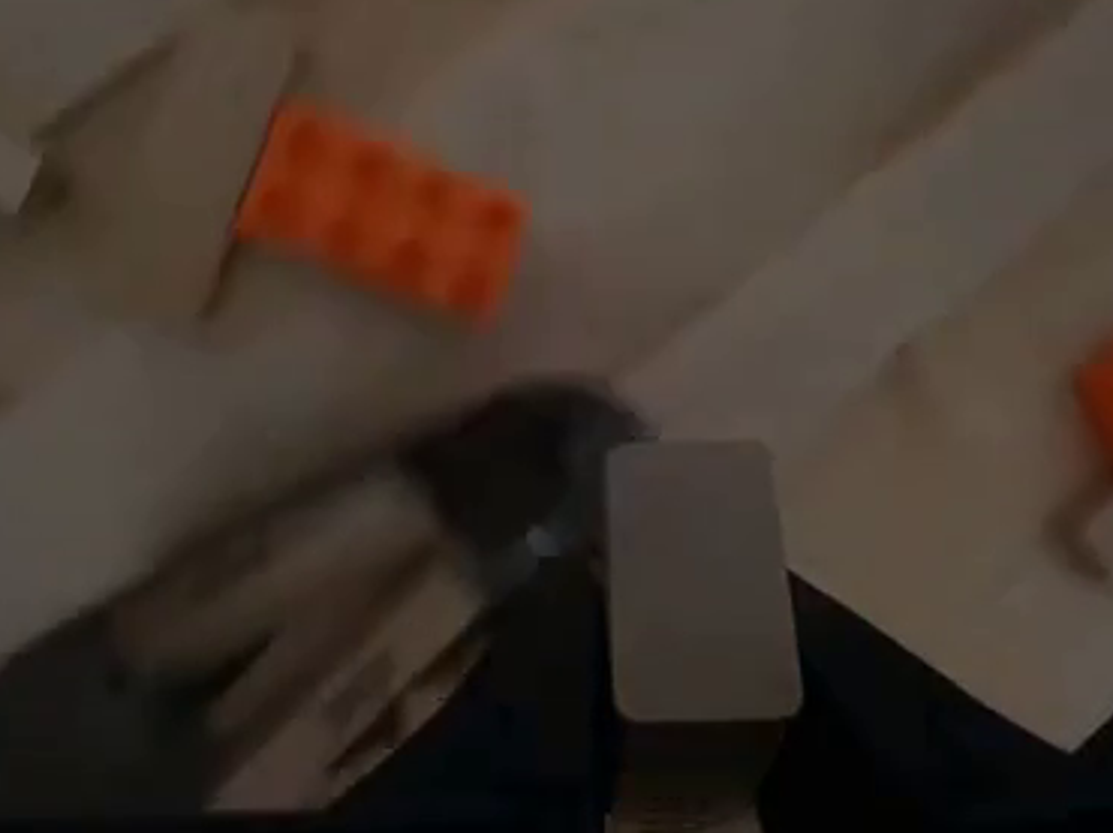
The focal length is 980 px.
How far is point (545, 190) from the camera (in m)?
0.262
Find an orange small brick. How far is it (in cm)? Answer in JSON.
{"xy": [350, 202], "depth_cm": 23.1}
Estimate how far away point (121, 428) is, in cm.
24.4
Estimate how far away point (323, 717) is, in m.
0.218
